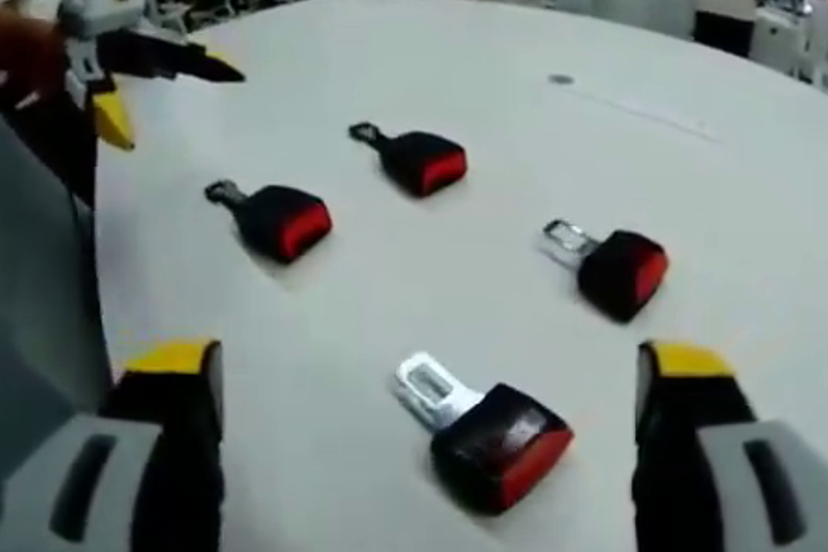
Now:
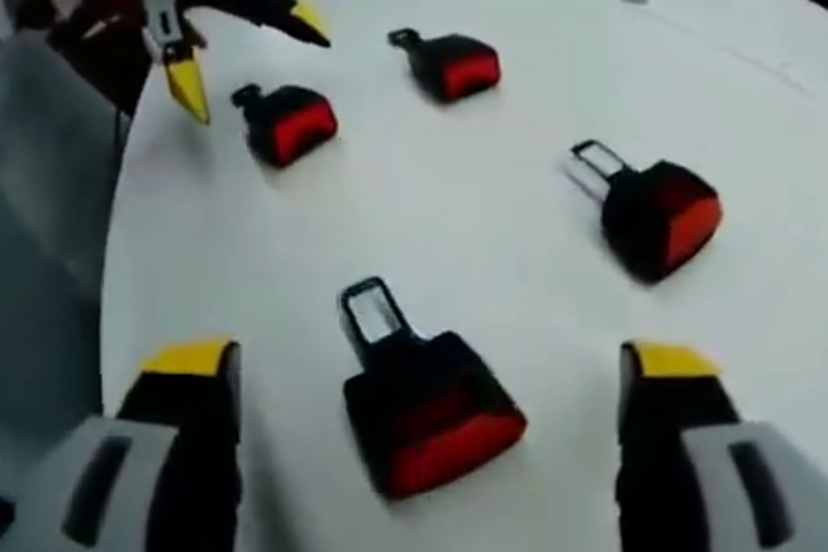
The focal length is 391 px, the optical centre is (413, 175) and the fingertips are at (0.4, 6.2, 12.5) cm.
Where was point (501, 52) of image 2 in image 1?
[465, 149]
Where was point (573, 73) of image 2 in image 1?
[524, 159]
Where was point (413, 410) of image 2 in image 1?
[496, 445]
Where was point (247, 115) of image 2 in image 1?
[233, 214]
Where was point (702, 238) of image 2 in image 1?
[656, 283]
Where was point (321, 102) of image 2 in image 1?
[317, 204]
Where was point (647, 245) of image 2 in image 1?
[619, 291]
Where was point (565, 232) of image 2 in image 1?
[549, 297]
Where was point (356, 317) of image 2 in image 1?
[414, 388]
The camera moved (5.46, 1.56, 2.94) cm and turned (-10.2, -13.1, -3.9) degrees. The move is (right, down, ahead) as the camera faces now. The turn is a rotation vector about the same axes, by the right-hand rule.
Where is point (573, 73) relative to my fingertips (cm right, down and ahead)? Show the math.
In image 1: (524, 159)
Lens distortion: too large to triangulate
Depth by eye ≈ 28.1 cm
Right of the camera ≈ 12.5 cm
Down from the camera ≈ -8.0 cm
Offset = (right, down, depth) - fingertips = (12.5, -8.0, 28.1) - (0.4, 6.2, 12.5) = (12.1, -14.2, 15.6) cm
Is that point where the fingertips would close? no
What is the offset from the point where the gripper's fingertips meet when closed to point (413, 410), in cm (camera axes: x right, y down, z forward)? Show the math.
In image 1: (496, 445)
Lens distortion: too large to triangulate
Depth by eye ≈ 10.1 cm
Right of the camera ≈ 0.0 cm
Down from the camera ≈ 7.0 cm
Offset = (right, down, depth) - fingertips = (0.0, 7.0, 10.1) - (0.4, 6.2, 12.5) = (-0.4, 0.8, -2.4) cm
Is that point where the fingertips would close? yes
